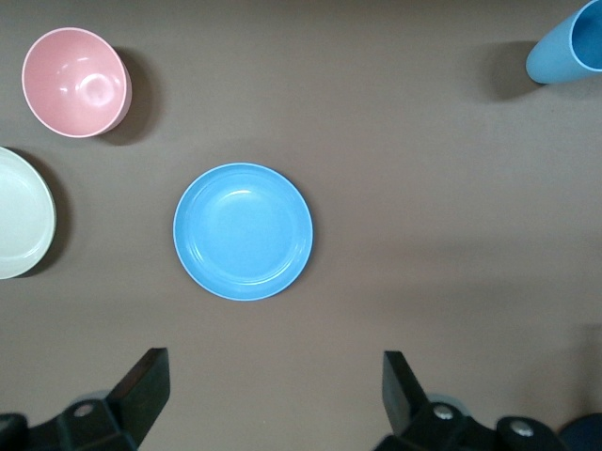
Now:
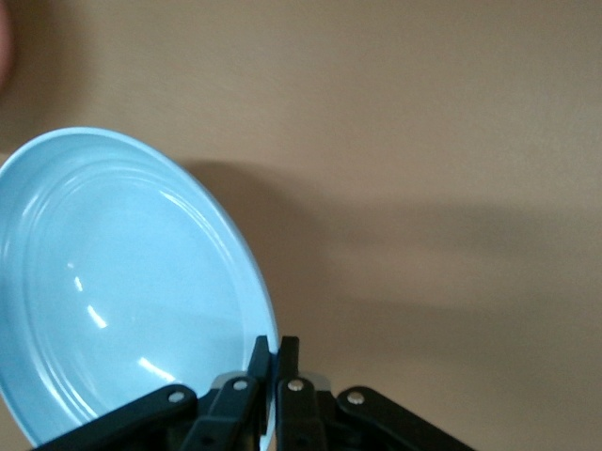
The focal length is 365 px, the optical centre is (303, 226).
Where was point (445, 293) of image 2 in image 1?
[344, 185]
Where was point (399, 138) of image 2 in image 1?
[310, 114]
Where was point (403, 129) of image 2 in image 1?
[312, 109]
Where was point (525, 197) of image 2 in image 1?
[372, 133]
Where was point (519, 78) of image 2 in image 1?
[359, 81]
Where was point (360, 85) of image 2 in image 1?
[289, 92]
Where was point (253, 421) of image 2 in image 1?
on the gripper
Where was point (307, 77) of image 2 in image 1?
[265, 91]
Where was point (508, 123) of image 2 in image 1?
[357, 101]
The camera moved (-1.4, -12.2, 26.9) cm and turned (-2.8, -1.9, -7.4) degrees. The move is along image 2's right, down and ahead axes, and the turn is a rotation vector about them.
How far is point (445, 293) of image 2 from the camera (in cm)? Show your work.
Same point in image 1: (344, 185)
Lens distortion: small
With the camera's turn undone = (344, 185) rotated by (2.8, 1.9, 7.4) degrees = (363, 173)
Shift in y = 173 - 293 = -120 px
Pixels from centre = 173 - 226 = -53 px
Depth = (focal length · move down - pixels from centre · move ahead) / shift = (365 · (-12.2) - (-53) · 26.9) / (-120) = (-4453 - (-1425.7)) / (-120) = -3027.3 / (-120) = 25.2 cm
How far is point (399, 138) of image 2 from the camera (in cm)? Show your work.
Same point in image 1: (310, 114)
Lens distortion: small
With the camera's turn undone = (310, 114) rotated by (2.8, 1.9, 7.4) degrees = (338, 97)
Shift in x = 338 - 399 = -61 px
Pixels from centre = 338 - 303 = 35 px
Depth = (focal length · move right - pixels from centre · move ahead) / shift = (365 · (-1.4) - 35 · 26.9) / (-61) = (-511 - 941.5) / (-61) = -1452.5 / (-61) = 23.8 cm
